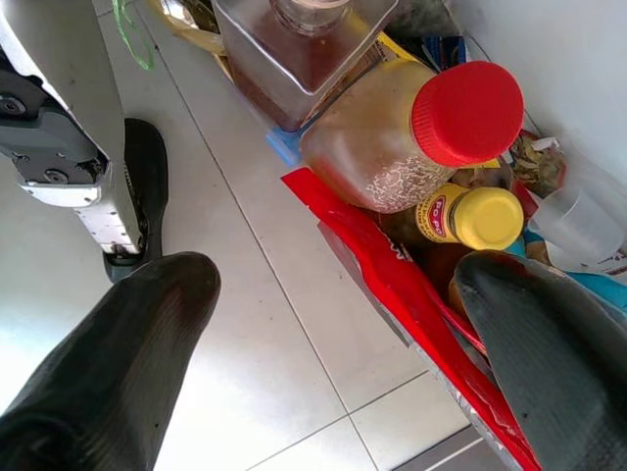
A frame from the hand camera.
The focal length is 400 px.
<question>What distance separates the spot at pixel (312, 341) from the camera? (in meters)</question>
<answer>0.598 m</answer>
<question>Which object has the greater depth, the spot at pixel (81, 201) or the spot at pixel (211, 185)?</question>
<answer>the spot at pixel (211, 185)</answer>
<question>How far off is the spot at pixel (205, 121) from whoever took this picture? (in meters)</question>
<answer>0.562 m</answer>
<question>How far is the spot at pixel (312, 341) from the spot at pixel (81, 201)? (in meters)</question>
<answer>0.375 m</answer>
<question>Which of the spot at pixel (251, 284) and the spot at pixel (22, 81) is at the greater distance from the camera?</question>
<answer>the spot at pixel (251, 284)</answer>
<question>What's the range from the camera to the spot at pixel (19, 238)? (in meters)</question>
<answer>0.535 m</answer>
<question>Work out how far the spot at pixel (205, 121) is from the spot at pixel (211, 185). (in meters)</question>
<answer>0.091 m</answer>
